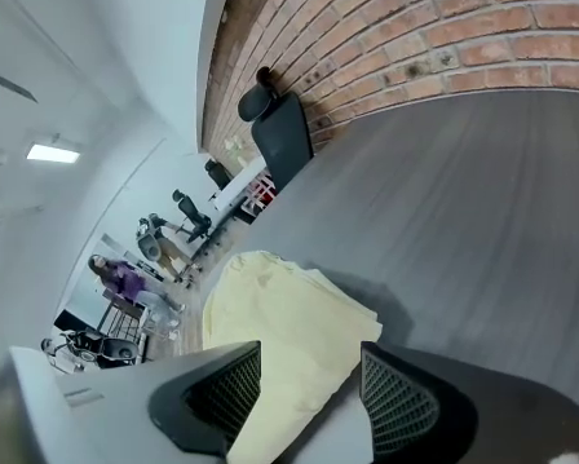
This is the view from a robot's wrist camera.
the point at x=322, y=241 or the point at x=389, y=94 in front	The point at x=322, y=241.
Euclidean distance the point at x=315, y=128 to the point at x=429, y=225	843 mm.
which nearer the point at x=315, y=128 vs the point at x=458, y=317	The point at x=458, y=317.
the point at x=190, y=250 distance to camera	3926 mm.
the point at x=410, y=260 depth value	187 mm.
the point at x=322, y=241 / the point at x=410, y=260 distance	152 mm.
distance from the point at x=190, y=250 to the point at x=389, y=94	4254 mm.
